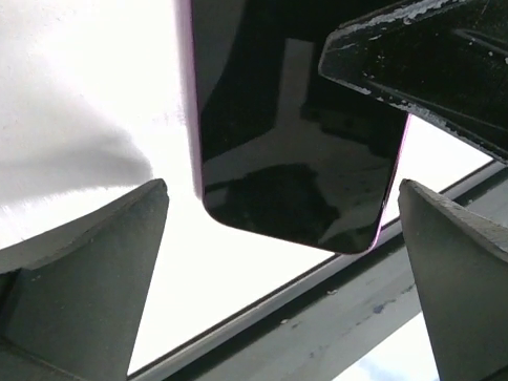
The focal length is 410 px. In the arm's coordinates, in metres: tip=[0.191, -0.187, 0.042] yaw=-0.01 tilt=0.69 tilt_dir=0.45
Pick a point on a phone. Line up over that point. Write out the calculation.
Phone: at (295, 92)
Spot straight below the gripper: (282, 188)
Offset right in the image: about 0.003 m
Offset up in the image: about 0.039 m
Image right, in the arm's axes = (cos(yaw), sin(yaw)) = (cos(-0.01), sin(-0.01)) = (1.000, -0.010)
Image up, in the arm's axes = (-sin(yaw), cos(yaw)) = (0.010, 1.000)
Move = offset right * image right + offset up * image up = 0.003 * (1.000, -0.010) + 0.039 * (0.010, 1.000) = (0.003, 0.039) m
New position = tip + move = (0.191, -0.187) + (0.003, 0.039) = (0.194, -0.148) m
Distance to move = sqrt(0.003^2 + 0.039^2) = 0.039 m
Lined up to begin with (within 0.02 m)? 0.039 >= 0.02, so no
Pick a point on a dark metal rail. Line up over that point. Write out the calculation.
Dark metal rail: at (368, 323)
Spot straight below the gripper: (282, 188)
Offset right in the image: about 0.103 m
Offset up in the image: about -0.218 m
Image right, in the arm's axes = (cos(yaw), sin(yaw)) = (cos(-0.01), sin(-0.01)) = (1.000, -0.010)
Image up, in the arm's axes = (-sin(yaw), cos(yaw)) = (0.010, 1.000)
Move = offset right * image right + offset up * image up = 0.103 * (1.000, -0.010) + (-0.218) * (0.010, 1.000) = (0.101, -0.219) m
New position = tip + move = (0.191, -0.187) + (0.101, -0.219) = (0.292, -0.406) m
Distance to move = sqrt(0.101^2 + (-0.219)^2) = 0.241 m
Lined up to begin with (within 0.02 m)? 0.241 >= 0.02, so no
